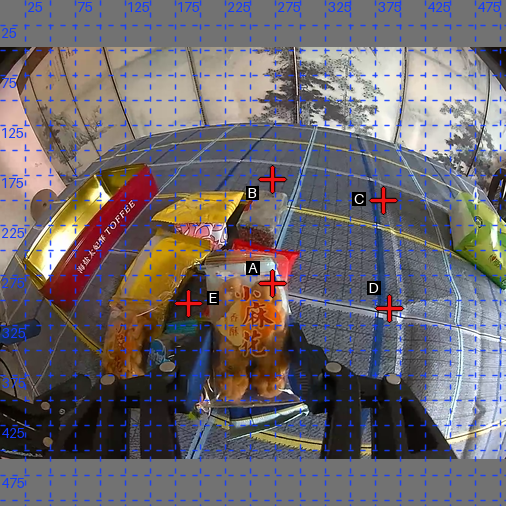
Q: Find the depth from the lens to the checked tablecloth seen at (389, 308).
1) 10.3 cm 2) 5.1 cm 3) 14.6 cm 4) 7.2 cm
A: 3)
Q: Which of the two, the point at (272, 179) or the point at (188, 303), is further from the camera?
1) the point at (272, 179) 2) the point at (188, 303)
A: 1)
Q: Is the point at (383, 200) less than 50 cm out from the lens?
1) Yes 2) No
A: 1)
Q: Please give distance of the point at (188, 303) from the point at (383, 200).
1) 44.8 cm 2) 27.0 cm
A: 2)
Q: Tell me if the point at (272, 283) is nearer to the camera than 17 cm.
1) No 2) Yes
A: 2)
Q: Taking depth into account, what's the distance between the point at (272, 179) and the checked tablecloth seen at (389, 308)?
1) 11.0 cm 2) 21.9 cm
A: 2)
